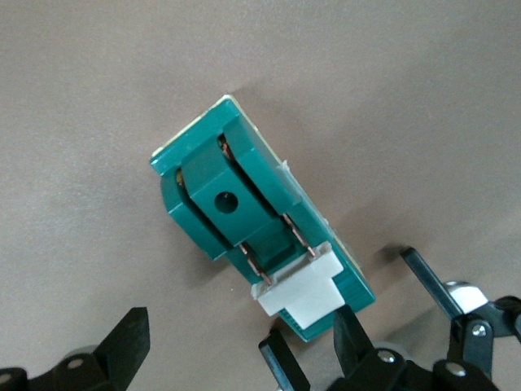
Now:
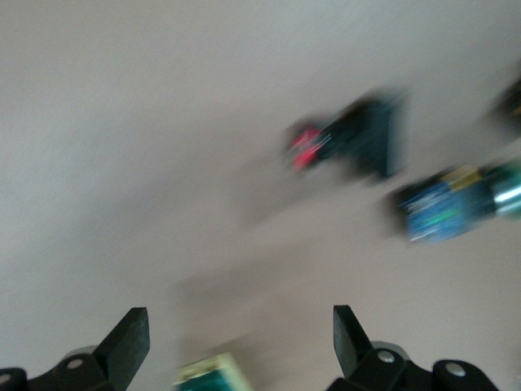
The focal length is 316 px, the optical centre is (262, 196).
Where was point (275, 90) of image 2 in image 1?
out of view
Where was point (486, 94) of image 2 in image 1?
out of view
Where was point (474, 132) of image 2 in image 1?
out of view
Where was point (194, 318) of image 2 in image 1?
[146, 25]
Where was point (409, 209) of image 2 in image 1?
out of view
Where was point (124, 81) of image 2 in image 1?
out of view
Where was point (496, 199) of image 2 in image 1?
out of view
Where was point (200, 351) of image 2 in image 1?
[175, 106]
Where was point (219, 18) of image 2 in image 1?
out of view
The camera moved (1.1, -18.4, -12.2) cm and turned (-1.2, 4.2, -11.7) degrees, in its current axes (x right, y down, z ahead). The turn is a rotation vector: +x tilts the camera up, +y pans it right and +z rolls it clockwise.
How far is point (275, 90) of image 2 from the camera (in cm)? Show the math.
Match in image 1: out of view, so can't triangulate
Estimated depth ≈ 19.1 cm
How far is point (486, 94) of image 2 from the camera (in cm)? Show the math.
Match in image 1: out of view, so can't triangulate
Estimated depth ≈ 19.6 cm
